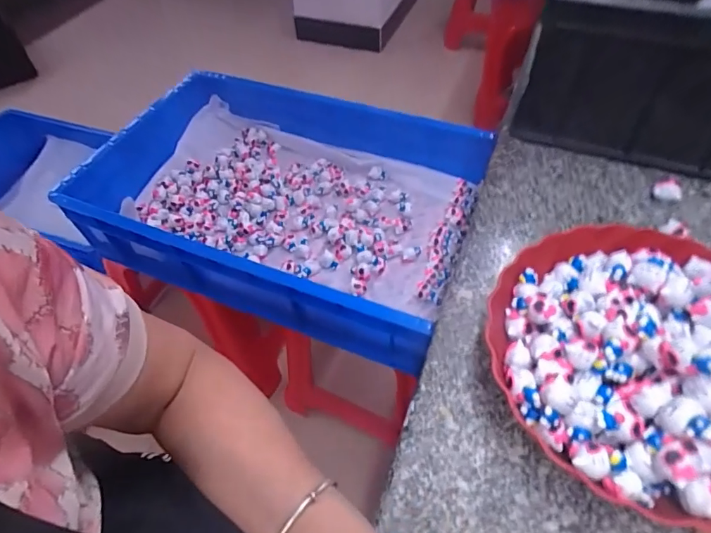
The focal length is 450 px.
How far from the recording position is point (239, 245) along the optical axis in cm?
75.8

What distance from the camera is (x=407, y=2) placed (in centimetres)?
205.3

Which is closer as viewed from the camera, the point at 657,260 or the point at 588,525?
the point at 588,525

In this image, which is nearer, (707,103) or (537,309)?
(537,309)

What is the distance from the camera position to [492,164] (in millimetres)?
549

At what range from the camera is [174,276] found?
28.79 inches

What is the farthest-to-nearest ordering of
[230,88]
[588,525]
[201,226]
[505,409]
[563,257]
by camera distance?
[230,88]
[201,226]
[563,257]
[505,409]
[588,525]

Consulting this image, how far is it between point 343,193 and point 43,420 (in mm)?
650

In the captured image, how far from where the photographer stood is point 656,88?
47.8 cm

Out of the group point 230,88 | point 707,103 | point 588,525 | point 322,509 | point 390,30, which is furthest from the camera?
point 390,30

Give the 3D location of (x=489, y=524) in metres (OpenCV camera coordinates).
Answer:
(0.093, 0.180, 0.313)

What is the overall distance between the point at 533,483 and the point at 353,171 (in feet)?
2.127

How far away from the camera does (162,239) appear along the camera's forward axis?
25.21 inches

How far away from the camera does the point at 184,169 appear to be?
2.908ft

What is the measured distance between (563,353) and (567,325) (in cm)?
3.2

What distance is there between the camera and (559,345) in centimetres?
34.1

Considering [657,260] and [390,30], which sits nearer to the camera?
[657,260]

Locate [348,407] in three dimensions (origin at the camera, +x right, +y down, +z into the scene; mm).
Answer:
(-14, 305, 971)

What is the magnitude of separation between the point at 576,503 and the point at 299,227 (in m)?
0.576

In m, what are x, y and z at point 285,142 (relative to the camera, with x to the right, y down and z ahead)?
(-0.142, -0.251, 0.911)

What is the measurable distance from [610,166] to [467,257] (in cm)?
22.6

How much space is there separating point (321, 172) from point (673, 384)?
663 millimetres

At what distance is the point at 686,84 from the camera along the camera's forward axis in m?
0.459
